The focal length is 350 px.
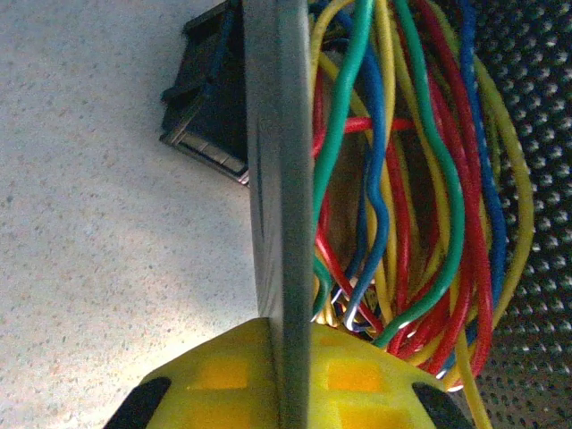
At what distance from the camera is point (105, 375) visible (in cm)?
32.3

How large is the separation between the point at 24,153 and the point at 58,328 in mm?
148

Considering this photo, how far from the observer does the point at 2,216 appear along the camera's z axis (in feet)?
0.867

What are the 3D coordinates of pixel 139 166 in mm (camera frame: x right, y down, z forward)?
(-149, -48, 354)

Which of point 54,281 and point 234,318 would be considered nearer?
point 54,281

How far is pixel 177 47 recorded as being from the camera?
0.392 meters

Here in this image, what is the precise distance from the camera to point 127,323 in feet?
1.117

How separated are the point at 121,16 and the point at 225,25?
0.103 metres

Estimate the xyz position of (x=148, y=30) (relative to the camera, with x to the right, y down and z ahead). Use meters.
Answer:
(-0.145, -0.194, 0.364)

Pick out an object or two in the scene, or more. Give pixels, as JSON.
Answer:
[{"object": "grey spool disc", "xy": [278, 179]}]

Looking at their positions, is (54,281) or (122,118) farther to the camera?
(122,118)

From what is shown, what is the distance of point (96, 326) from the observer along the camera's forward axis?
0.318 meters

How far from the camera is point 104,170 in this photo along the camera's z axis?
0.326 metres

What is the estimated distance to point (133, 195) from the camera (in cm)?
34.8

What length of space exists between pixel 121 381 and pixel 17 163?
0.715ft

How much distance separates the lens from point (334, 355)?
0.236 feet

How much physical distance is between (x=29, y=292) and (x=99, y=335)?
0.073 meters
